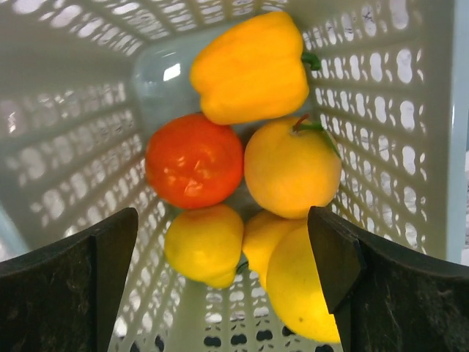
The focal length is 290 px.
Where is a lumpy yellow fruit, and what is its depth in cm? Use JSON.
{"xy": [204, 237], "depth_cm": 23.3}
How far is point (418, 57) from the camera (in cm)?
11.6
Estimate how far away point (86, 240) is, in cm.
9.8
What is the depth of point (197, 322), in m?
0.245
